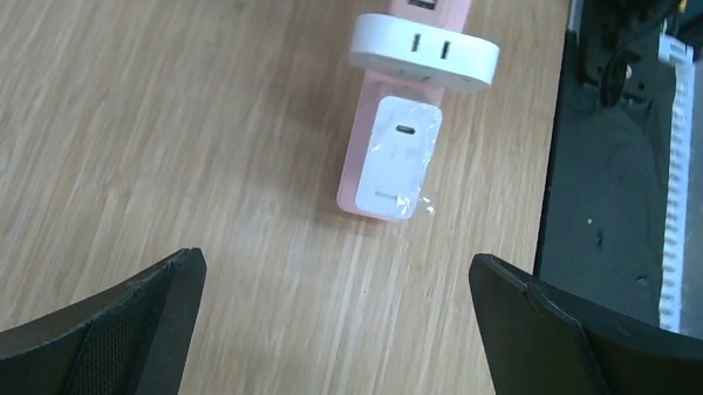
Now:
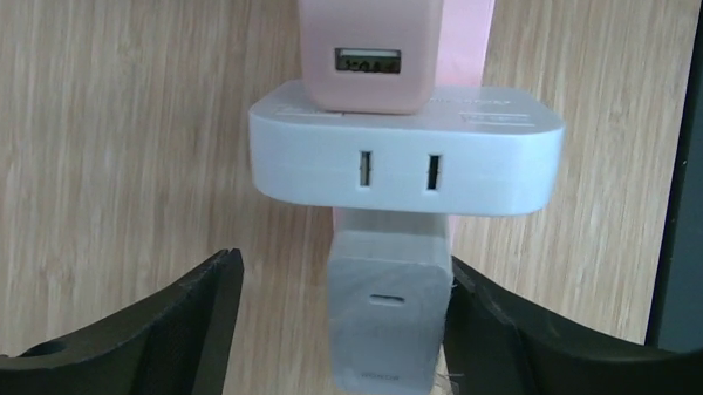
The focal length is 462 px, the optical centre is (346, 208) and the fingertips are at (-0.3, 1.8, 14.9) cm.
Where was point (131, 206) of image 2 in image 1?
[190, 150]
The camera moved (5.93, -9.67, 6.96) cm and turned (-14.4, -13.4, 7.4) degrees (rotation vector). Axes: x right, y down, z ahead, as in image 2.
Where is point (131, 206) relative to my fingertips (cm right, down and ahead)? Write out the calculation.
Match in image 1: (190, 150)
Lens distortion: small
Without the rotation = (190, 150) rotated by (14.4, 13.4, -7.4) degrees = (284, 46)
Parallax in y = 46 - 206 = -160 px
Pixels from centre = 46 - 208 = -162 px
Depth = (focal length * move down - pixels from centre * move ahead) / parallax = (462 * (-9.67) - (-162) * 6.96) / (-160) = (-4467.54 - (-1127.52)) / (-160) = -3340.02 / (-160) = 20.9 cm
Right of the camera = (x - centre x) * depth / focal length = (131 - 346) * 20.9 / 462 = -9.7 cm
Down from the camera = (y - centre y) * depth / focal length = (206 - 208) * 20.9 / 462 = -0.1 cm
Offset = (right, down, depth) - fingertips = (-9.7, -0.1, 20.9) - (-0.3, 1.8, 14.9) = (-9.4, -1.9, 6.0) cm
Is that point where the fingertips would close? no
